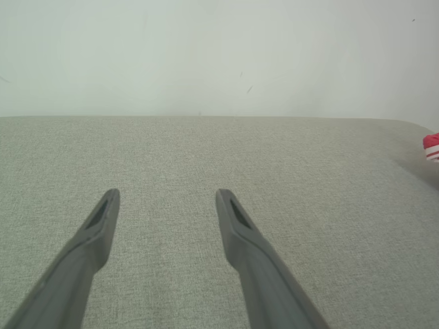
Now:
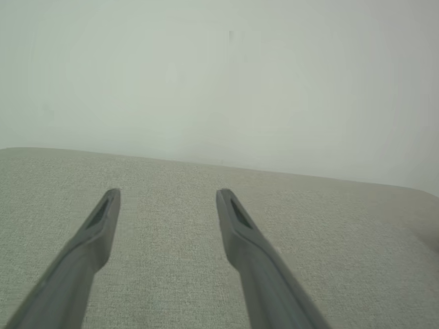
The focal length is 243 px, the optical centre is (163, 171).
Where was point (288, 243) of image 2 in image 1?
[269, 188]
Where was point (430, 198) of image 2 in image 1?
[415, 128]
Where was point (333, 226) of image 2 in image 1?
[316, 165]
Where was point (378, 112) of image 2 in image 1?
[361, 40]
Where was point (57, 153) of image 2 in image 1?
[11, 121]
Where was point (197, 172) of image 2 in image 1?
[169, 125]
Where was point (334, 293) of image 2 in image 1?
[319, 235]
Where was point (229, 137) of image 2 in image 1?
[205, 84]
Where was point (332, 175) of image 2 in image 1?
[315, 115]
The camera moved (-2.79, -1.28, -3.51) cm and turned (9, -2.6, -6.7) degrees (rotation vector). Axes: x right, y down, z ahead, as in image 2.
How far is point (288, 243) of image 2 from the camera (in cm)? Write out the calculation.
In image 1: (269, 188)
Lens distortion: small
Without the rotation = (269, 188) rotated by (-9, 2.6, 6.7) degrees = (280, 242)
Parallax in x = 280 - 288 = -8 px, too small to triangulate
Depth by eye: about 30.9 cm
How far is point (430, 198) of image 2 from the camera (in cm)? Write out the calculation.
In image 1: (415, 128)
Lens distortion: too large to triangulate
Depth by eye: about 54.5 cm
